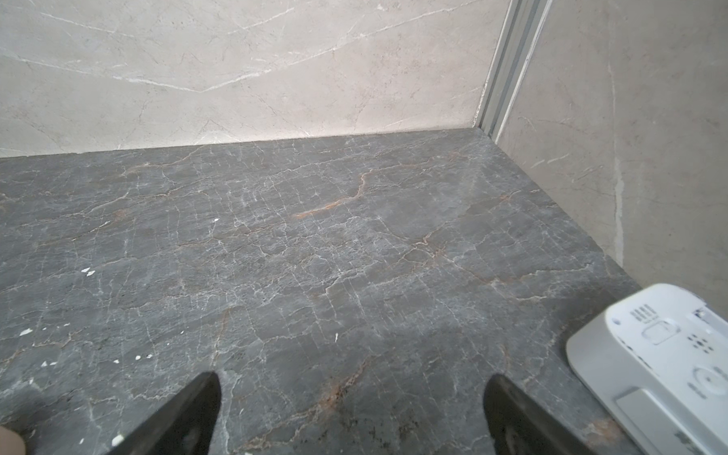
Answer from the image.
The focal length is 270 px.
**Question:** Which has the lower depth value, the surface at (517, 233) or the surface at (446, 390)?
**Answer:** The closer one is the surface at (446, 390).

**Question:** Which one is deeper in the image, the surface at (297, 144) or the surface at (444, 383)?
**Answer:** The surface at (297, 144).

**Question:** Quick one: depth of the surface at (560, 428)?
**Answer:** Around 6.7 cm.

